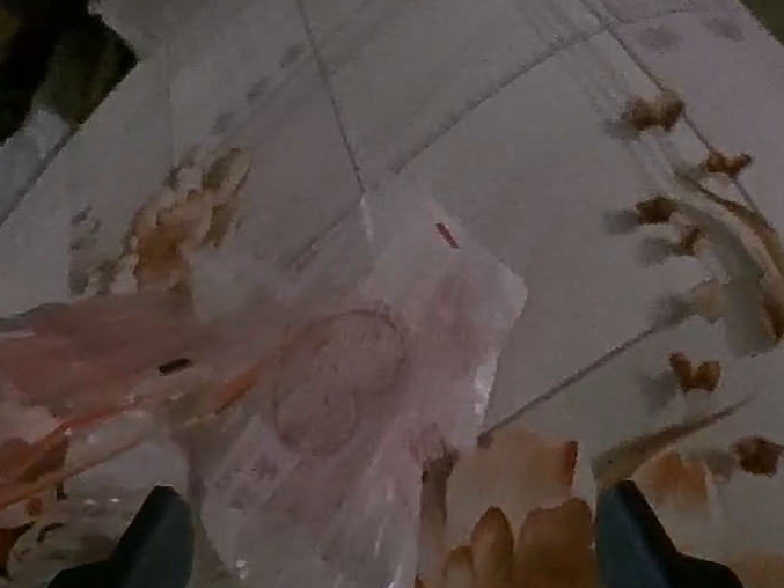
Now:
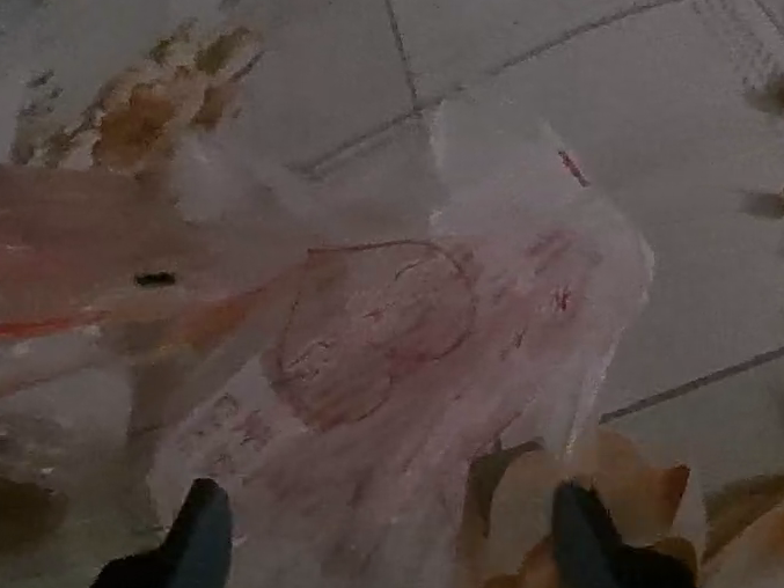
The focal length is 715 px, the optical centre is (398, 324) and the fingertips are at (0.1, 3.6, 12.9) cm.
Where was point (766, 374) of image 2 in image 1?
[628, 358]
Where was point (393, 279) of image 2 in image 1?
[345, 339]
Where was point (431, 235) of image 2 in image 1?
[365, 302]
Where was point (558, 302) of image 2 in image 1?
[454, 337]
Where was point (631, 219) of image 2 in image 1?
[505, 259]
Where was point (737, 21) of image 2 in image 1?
[596, 60]
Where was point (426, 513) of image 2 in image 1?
[392, 508]
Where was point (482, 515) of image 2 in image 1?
[440, 506]
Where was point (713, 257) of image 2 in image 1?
[582, 273]
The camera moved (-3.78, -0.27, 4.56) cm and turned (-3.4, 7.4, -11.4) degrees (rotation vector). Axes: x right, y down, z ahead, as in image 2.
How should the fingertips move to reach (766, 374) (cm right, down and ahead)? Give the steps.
Same point in image 1: (628, 358)
Lens distortion: too large to triangulate
Estimated depth ≈ 12.1 cm
Right of the camera ≈ 6.9 cm
Down from the camera ≈ 0.9 cm
Offset = (right, down, depth) − fingertips = (6.9, 0.9, 12.1) − (0.1, 3.6, 12.9) = (6.8, -2.7, -0.8) cm
Between the fingers? no
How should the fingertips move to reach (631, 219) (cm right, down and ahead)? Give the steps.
Same point in image 1: (505, 259)
Lens distortion: small
With the camera's turn undone = (505, 259) rotated by (3.4, -7.4, 11.4) degrees = (428, 230)
Parallax in x = 428 − 631 = -203 px
Pixels from centre = 428 − 398 = 30 px
Depth = (focal length × move right − pixels from centre × move ahead) ÷ parallax = (715 × (-3.78) − 30 × 4.56) ÷ (-203) = (-2702.7 − 136.8) ÷ (-203) = -2839.5 ÷ (-203) = 14.0 cm
Right of the camera ≈ 4.8 cm
Down from the camera ≈ -2.2 cm
Offset = (right, down, depth) − fingertips = (4.8, -2.2, 14.0) − (0.1, 3.6, 12.9) = (4.7, -5.8, 1.1) cm
Between the fingers? no
